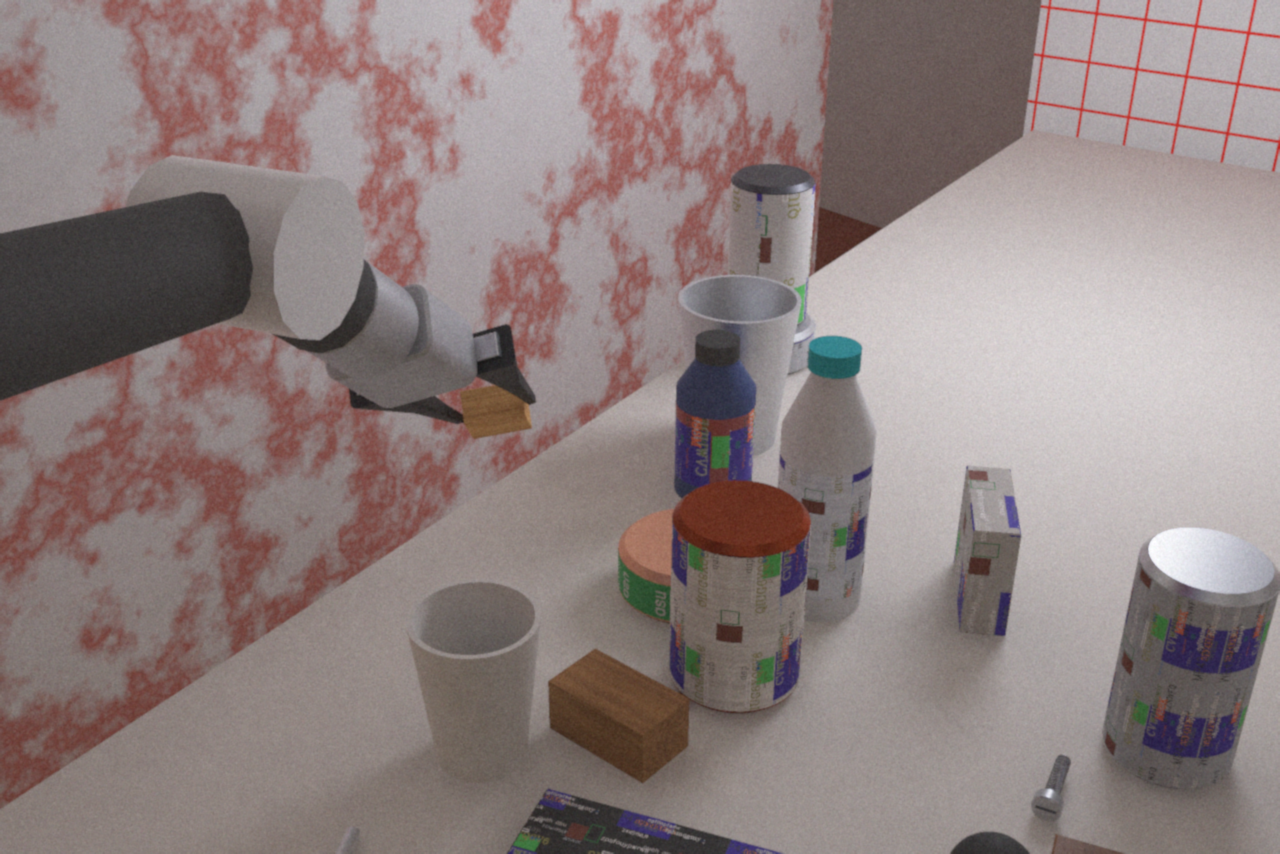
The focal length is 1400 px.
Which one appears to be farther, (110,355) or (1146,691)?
(1146,691)

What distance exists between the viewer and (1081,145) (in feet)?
5.59

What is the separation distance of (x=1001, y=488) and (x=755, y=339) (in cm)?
20.7

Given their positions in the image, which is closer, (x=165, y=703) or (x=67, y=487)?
(x=165, y=703)

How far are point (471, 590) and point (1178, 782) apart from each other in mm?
374

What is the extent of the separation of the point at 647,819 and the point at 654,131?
105.2cm

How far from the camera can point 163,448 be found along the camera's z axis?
111.9cm

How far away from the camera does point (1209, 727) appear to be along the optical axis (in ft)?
2.29

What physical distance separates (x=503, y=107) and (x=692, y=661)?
2.472 feet

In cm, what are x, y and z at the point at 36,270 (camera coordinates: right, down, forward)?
(-20.7, -5.4, 48.3)

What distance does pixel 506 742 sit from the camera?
0.71m

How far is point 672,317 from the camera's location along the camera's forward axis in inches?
68.50

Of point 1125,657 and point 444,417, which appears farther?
point 444,417

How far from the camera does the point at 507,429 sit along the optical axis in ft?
2.92

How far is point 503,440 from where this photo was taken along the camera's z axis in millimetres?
1509

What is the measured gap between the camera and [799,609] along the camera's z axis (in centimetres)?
75.6

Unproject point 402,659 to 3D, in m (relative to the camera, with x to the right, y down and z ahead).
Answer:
(-0.137, 0.134, 0.813)
